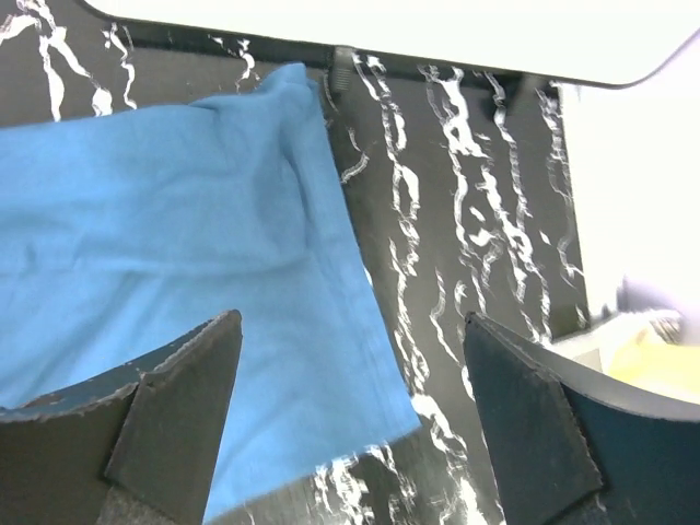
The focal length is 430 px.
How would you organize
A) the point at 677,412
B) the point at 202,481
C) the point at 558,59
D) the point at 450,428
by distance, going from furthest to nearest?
the point at 450,428
the point at 558,59
the point at 202,481
the point at 677,412

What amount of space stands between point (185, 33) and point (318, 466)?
34.3cm

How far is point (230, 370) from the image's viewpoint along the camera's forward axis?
5.39 inches

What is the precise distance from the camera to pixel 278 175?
0.954ft

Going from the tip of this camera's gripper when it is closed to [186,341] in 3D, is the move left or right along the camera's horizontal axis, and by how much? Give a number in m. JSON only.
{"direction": "left", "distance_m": 0.043}

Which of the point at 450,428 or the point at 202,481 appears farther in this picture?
the point at 450,428

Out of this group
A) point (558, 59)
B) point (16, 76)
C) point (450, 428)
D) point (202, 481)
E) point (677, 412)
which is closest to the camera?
point (677, 412)

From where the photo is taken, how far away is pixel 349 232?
1.080 feet

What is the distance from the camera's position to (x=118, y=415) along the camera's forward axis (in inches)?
2.88

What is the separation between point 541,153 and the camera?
1.202 feet

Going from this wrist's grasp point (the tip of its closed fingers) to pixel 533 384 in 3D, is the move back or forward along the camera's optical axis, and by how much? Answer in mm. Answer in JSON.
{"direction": "back", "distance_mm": 57}

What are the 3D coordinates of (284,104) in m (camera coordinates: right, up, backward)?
(-0.047, 0.110, -0.290)

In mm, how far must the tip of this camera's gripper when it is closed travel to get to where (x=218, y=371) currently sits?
46

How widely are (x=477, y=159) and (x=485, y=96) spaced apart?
5.0 centimetres

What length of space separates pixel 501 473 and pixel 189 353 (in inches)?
3.41

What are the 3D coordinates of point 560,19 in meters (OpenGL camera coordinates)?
(0.141, 0.170, -0.289)

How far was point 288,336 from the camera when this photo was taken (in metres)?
0.333

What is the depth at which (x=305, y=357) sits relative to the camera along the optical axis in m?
0.339

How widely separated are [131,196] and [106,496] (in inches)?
9.82

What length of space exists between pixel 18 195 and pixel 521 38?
0.345 m

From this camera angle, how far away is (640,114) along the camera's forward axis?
380 millimetres

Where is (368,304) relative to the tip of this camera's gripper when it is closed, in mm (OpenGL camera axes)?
(13, -10, -192)

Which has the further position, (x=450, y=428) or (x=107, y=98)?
(x=450, y=428)

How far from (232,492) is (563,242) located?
352mm

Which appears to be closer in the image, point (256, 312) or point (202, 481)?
point (202, 481)

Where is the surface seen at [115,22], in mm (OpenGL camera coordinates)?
(-157, 160, -277)

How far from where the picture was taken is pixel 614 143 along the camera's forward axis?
0.385 metres
